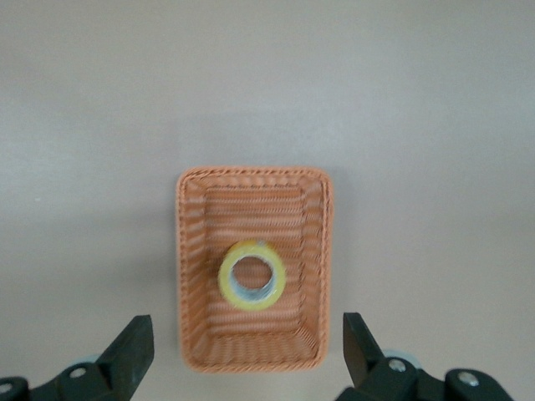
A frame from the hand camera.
Tell me how far into the scene the basket seen at (250,361) sits, measured from the camera.
1: 291 mm
2: 536 mm
3: 86 mm
4: 158 mm
2
